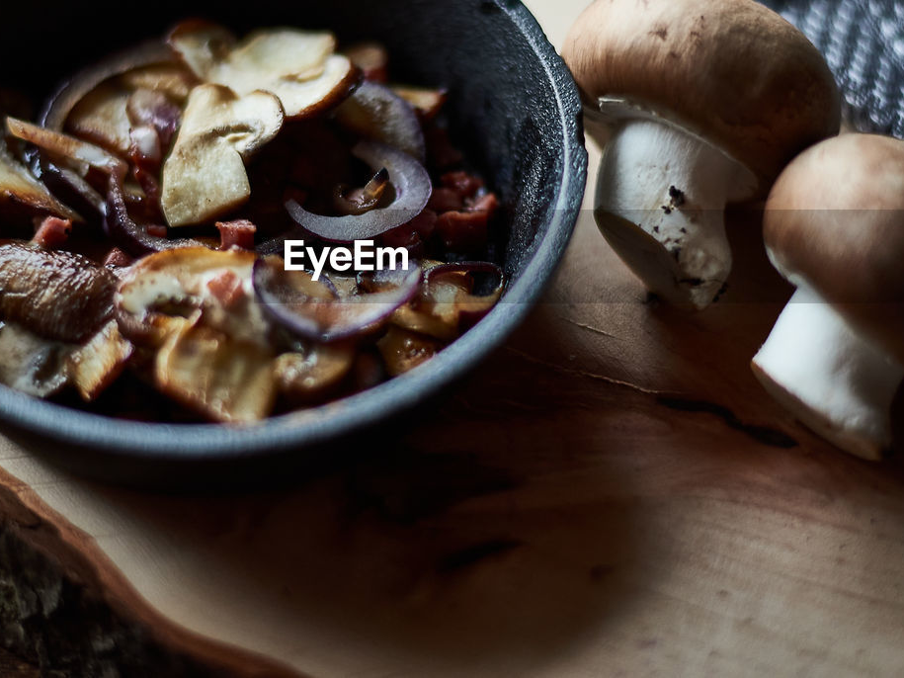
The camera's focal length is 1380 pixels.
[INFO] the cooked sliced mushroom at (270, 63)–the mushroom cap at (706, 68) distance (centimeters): 7.5
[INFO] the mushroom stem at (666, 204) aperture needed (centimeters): 2.6
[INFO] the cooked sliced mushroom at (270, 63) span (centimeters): 3.3
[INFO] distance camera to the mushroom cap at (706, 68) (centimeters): 21.0
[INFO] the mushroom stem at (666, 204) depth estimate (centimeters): 22.0
